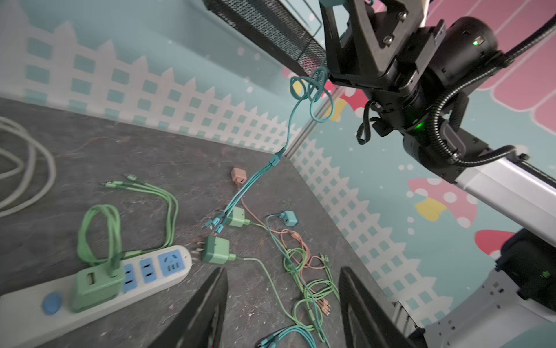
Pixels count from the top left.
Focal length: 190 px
**What's the approach-axis offset to the small power strip from the fingertips? In inches, please. Just the number.**
5.4

**How far into the scene is the round blue switch, counting from the camera? In inches, please. Just the number.**
8.3

**How far do the fingertips need to slide left or right to match up with the plug seen at 215,254? In inches, please. Just the number. Positive means left.**
4.8

**How far above or below the gripper's pointing line does the round blue switch sit in the in-hand camera? In inches, please. Just the number. Count up as positive.**
-5.1

**How far is the plug seen at 215,254 beyond where the jaws currently end, along the gripper axis? In inches, please. Just the number.**
7.8

